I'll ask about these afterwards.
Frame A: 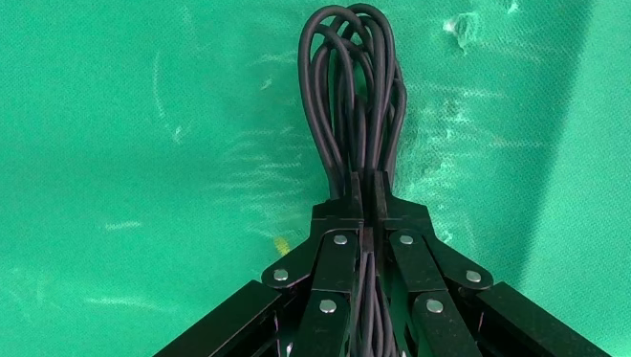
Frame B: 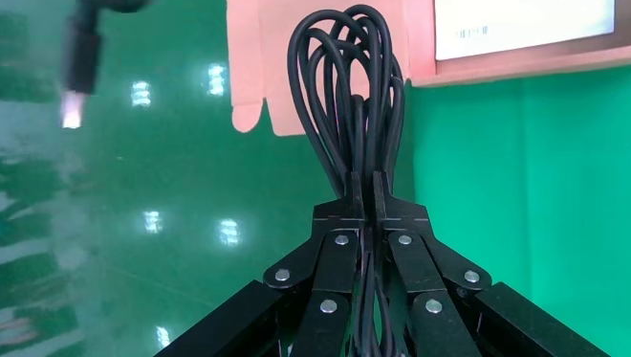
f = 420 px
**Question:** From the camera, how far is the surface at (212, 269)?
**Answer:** 58.6 centimetres

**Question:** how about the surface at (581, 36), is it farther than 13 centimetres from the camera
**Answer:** yes

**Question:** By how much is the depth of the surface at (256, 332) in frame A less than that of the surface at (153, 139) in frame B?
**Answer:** 54.2 centimetres

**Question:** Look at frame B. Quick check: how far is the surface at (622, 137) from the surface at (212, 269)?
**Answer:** 49.8 centimetres

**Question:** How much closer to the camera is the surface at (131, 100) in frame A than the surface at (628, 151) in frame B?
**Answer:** 10.2 centimetres

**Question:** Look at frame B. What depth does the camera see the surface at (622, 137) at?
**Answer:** 30.5 centimetres

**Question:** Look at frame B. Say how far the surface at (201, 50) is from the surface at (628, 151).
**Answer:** 47.1 centimetres

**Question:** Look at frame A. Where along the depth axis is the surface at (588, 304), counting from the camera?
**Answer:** 18.8 centimetres

